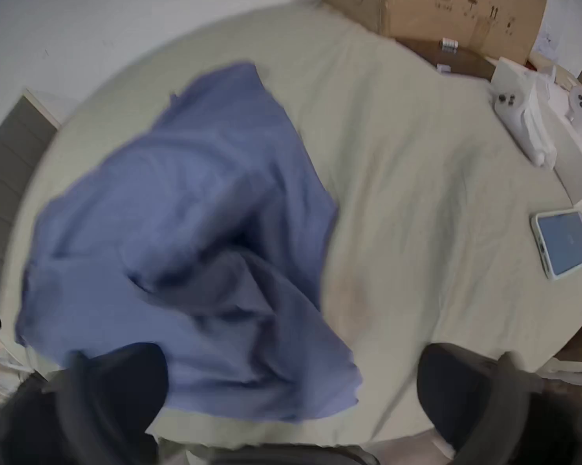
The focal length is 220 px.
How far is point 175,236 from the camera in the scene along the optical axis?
0.232 meters

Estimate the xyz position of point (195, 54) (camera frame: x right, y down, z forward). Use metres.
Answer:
(-0.237, -0.449, 0.409)

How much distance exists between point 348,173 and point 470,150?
0.157 metres

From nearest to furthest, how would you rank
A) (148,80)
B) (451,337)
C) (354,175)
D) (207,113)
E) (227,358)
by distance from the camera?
(451,337), (227,358), (354,175), (207,113), (148,80)

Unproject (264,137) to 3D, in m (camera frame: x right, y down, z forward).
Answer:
(-0.029, -0.104, 0.228)

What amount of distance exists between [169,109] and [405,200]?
14.41 inches

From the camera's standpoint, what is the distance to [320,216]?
0.184 meters

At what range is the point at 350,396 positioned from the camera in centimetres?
12.8

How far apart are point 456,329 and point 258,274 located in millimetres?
176

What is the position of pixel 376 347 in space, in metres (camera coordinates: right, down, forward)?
(0.062, 0.083, 0.139)

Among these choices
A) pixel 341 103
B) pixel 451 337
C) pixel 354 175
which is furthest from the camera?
pixel 341 103

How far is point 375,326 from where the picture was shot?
145mm

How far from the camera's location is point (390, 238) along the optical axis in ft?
0.552

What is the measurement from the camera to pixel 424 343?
13.3 centimetres

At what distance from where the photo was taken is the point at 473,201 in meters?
0.168

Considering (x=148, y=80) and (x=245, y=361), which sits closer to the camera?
(x=245, y=361)

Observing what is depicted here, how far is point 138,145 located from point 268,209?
0.247 m

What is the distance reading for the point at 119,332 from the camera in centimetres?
20.2

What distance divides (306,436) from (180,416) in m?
0.113

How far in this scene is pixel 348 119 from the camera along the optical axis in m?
0.225

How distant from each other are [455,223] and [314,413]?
0.636ft

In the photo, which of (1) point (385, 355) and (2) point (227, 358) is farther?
(2) point (227, 358)
